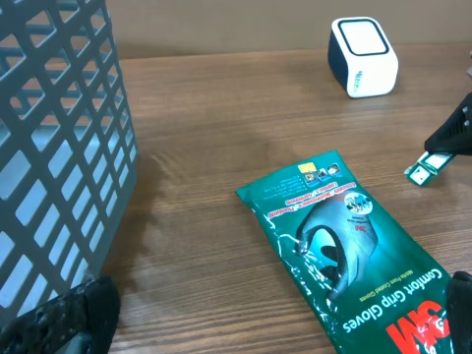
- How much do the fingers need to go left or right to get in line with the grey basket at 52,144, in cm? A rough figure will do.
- Left 14 cm.
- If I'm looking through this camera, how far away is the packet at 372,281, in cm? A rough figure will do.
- 29 cm.
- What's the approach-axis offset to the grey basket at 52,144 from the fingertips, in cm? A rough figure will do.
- 11 cm.
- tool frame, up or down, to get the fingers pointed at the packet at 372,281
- Down.
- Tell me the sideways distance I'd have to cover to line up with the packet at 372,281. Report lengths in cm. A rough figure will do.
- Right 8 cm.
